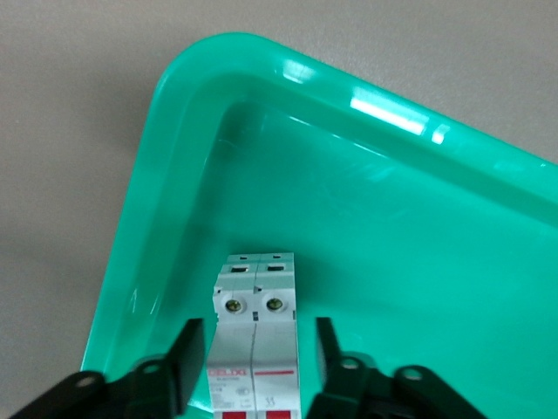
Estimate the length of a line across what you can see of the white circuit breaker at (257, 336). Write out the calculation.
Actual size ~ 3.4 cm
Edge pixels: (214, 338), (297, 335)
Apparent size = sqrt((297 - 214)**2 + (338 - 335)**2) = 83 px
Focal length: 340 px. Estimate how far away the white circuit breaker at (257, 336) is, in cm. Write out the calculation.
Distance = focal length * actual size / apparent size = 340 * 3.4 / 83 = 13.9 cm
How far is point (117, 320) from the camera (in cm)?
17.0
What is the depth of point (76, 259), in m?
0.187
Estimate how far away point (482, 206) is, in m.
0.173
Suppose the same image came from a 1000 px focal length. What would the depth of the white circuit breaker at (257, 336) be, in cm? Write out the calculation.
Distance = focal length * actual size / apparent size = 1000 * 3.4 / 83 = 41.0 cm
